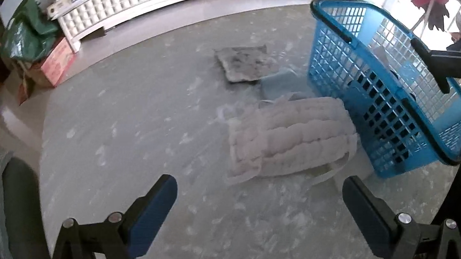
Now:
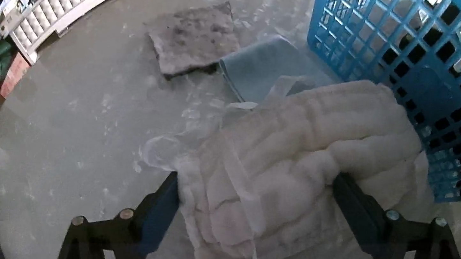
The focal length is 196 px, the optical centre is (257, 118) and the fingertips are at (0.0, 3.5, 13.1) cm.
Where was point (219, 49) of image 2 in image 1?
[259, 73]
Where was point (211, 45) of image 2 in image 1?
[254, 70]
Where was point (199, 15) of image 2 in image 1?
[248, 51]
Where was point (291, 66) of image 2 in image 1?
[295, 86]
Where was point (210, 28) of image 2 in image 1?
[254, 60]
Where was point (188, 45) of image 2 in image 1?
[241, 68]
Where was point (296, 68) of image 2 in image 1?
[297, 87]
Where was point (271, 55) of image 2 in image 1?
[285, 80]
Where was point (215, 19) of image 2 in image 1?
[257, 56]
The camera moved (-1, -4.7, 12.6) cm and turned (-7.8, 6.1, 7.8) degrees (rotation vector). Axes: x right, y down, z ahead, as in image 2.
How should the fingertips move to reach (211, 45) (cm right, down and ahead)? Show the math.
Match in image 1: (254, 70)
Lens distortion: too large to triangulate
Depth: about 13.9 cm
Right of the camera: about -3.5 cm
Down from the camera: about -5.6 cm
Offset = (right, down, depth) - fingertips = (-3.5, -5.6, 13.9) - (0.0, 3.5, 13.1) = (-3.5, -9.1, 0.8) cm
Is that point where the fingertips would close? no
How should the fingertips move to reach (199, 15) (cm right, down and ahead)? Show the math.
Match in image 1: (248, 51)
Lens distortion: too large to triangulate
Depth: about 15.5 cm
Right of the camera: about -5.3 cm
Down from the camera: about -9.4 cm
Offset = (right, down, depth) - fingertips = (-5.3, -9.4, 15.5) - (0.0, 3.5, 13.1) = (-5.3, -12.9, 2.4) cm
Is that point where the fingertips would close? no
